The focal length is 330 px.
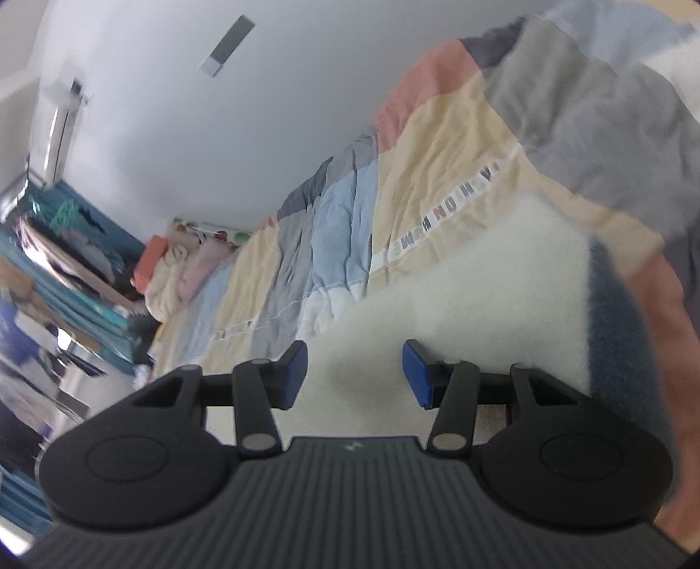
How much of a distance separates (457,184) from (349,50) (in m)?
1.26

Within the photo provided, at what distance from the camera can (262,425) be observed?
0.206ft

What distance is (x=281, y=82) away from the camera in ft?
4.38

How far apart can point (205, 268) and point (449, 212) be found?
176.6 centimetres

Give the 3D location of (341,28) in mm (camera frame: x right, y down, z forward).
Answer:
(-64, -1063, 1126)

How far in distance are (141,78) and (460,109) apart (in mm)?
1787

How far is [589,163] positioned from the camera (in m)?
0.19

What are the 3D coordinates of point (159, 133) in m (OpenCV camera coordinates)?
(-1.144, -0.810, 1.522)

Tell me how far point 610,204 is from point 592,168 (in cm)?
3.9

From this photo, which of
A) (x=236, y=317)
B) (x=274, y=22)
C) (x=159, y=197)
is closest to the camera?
(x=236, y=317)

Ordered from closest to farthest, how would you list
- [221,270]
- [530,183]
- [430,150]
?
[530,183] < [430,150] < [221,270]

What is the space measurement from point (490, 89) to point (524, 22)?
0.611 feet

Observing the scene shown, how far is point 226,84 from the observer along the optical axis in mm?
1331

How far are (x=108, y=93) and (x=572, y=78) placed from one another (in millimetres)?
2177

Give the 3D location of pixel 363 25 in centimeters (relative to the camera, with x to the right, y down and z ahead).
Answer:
(3.4, -106.8, 111.0)

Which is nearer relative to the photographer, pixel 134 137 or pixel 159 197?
pixel 134 137

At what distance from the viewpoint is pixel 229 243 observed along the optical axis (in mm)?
1990

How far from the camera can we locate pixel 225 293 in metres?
0.74

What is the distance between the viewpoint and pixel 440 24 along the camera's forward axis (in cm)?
107.0

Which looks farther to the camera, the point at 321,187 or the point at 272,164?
the point at 272,164

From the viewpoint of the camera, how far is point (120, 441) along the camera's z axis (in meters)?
0.05

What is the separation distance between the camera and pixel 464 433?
0.195ft

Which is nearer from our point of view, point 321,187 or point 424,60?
point 424,60
